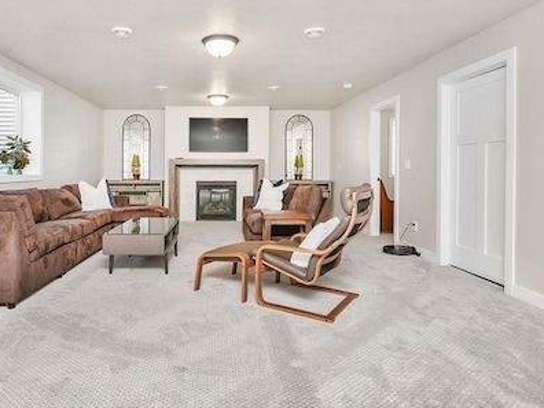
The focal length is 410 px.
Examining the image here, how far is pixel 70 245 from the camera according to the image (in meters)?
3.97

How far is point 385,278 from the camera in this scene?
13.5ft

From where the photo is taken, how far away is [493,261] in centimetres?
411

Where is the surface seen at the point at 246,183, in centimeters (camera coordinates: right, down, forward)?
(-57, -44, 864)

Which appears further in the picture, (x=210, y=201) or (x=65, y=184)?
(x=210, y=201)

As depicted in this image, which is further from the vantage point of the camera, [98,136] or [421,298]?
[98,136]

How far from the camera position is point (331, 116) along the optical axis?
896cm

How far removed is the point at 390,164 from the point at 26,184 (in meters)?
6.17

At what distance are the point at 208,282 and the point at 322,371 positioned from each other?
1.85m

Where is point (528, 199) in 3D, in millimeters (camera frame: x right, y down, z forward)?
(2046, -37, 3573)

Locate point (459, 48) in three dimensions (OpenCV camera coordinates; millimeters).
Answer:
(1883, -1586, 4386)

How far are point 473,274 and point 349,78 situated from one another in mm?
3067

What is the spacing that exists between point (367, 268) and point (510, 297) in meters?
1.29

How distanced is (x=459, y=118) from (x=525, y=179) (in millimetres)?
1215

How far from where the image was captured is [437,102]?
4799 millimetres

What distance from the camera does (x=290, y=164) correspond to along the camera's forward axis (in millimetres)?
9066

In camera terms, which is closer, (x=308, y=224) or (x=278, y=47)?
(x=278, y=47)

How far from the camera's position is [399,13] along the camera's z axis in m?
3.52

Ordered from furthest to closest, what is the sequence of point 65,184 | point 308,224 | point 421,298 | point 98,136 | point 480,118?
point 98,136 > point 65,184 > point 308,224 > point 480,118 > point 421,298

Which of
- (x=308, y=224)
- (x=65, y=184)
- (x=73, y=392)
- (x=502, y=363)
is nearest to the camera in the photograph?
(x=73, y=392)

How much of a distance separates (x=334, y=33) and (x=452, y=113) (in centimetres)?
165

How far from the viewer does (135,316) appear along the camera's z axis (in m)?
2.79

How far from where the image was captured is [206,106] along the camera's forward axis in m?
8.12
